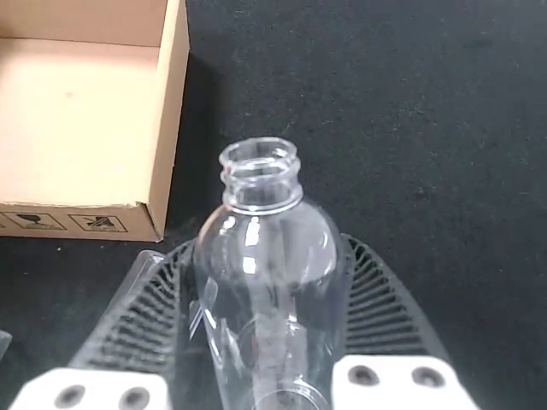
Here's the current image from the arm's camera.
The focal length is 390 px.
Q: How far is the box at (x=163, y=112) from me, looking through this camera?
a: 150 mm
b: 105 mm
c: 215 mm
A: c: 215 mm
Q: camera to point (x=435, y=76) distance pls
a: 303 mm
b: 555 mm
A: a: 303 mm
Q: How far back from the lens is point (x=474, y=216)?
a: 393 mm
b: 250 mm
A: b: 250 mm
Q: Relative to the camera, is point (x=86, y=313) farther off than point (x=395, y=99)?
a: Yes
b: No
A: b: No
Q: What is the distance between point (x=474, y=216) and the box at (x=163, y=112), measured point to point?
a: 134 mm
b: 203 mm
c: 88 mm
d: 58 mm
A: b: 203 mm
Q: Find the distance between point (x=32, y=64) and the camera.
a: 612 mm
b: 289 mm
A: b: 289 mm
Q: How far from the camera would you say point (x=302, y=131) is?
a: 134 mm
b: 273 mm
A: b: 273 mm
